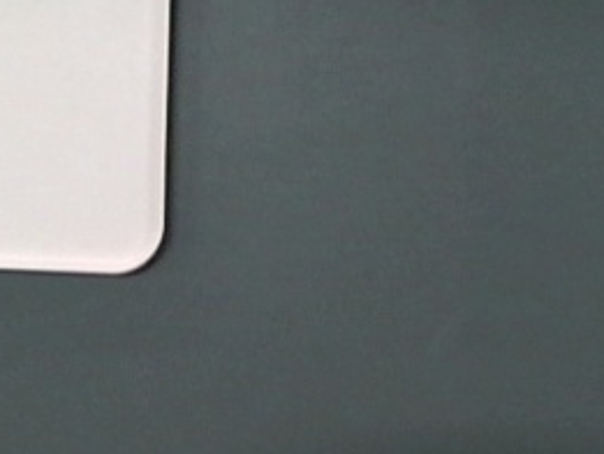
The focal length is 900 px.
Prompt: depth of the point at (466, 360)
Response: 56.2 cm

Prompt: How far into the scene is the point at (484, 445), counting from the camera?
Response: 56.4 cm

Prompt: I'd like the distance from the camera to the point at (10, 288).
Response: 56.4 cm

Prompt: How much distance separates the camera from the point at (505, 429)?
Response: 56.4 cm

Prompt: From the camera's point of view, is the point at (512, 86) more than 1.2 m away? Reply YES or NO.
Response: NO

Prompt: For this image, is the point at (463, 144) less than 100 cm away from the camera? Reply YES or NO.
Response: YES

